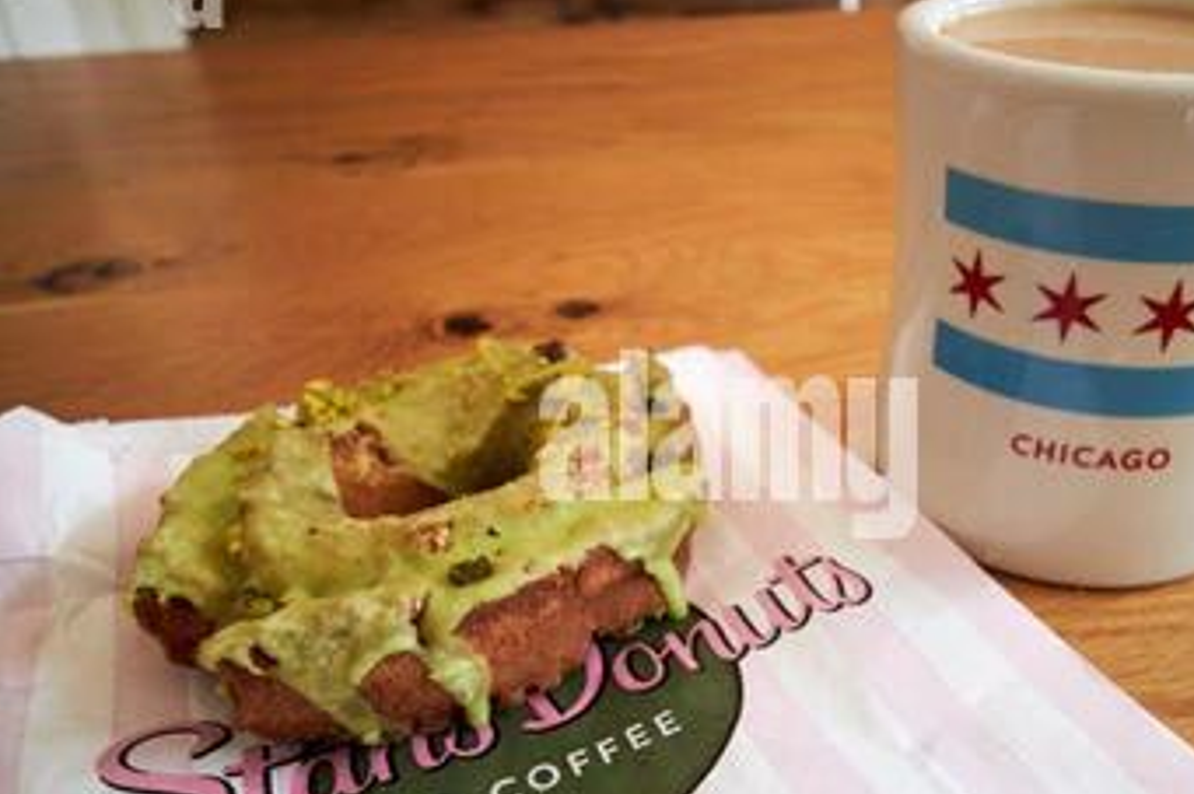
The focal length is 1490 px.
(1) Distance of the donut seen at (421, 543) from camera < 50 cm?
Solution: yes
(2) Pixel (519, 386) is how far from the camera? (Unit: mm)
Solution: Looks like 273 mm.
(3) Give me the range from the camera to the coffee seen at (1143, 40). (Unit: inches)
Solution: That's 10.0 in.
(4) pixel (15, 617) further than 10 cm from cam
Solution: yes
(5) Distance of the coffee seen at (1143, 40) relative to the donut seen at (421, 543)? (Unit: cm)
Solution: Somewhere around 14.8 cm.
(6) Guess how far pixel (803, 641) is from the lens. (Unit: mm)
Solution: The camera is 253 mm from pixel (803, 641).
